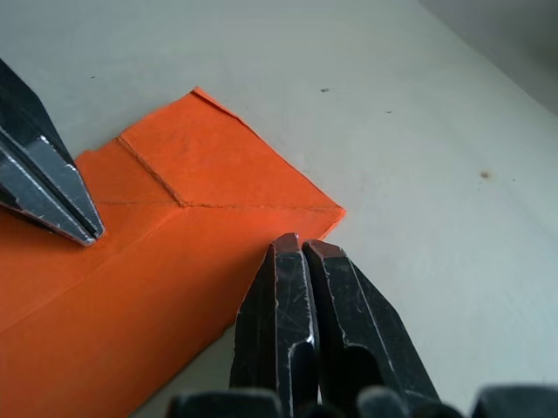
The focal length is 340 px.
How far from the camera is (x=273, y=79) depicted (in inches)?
6.14

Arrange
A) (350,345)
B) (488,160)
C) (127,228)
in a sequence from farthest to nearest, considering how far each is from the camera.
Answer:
(488,160)
(127,228)
(350,345)

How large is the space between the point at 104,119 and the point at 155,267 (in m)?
0.070

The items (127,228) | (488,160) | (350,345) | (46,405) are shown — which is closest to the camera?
(350,345)

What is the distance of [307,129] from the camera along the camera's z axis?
140 mm

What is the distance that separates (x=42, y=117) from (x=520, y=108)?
0.620 ft

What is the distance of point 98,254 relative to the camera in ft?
0.337

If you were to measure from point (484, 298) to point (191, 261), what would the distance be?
91mm

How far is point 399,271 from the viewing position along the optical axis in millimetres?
109

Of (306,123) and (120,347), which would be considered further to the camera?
(306,123)

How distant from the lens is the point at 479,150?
0.459 feet

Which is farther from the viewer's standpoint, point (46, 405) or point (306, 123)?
point (306, 123)

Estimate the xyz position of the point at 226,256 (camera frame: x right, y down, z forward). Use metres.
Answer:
(-0.017, 0.015, 0.107)

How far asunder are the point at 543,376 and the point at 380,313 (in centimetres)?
6.6

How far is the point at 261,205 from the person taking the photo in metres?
0.117

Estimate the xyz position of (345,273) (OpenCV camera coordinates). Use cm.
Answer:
(1.4, 1.5, 7.4)

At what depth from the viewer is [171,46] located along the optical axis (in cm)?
16.5

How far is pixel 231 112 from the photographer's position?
137 mm

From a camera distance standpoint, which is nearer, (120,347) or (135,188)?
(120,347)

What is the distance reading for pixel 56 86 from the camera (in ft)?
0.468

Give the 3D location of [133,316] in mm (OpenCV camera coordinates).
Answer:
(-41, 31, 95)

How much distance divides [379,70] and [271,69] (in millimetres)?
51

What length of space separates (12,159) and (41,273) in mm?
33
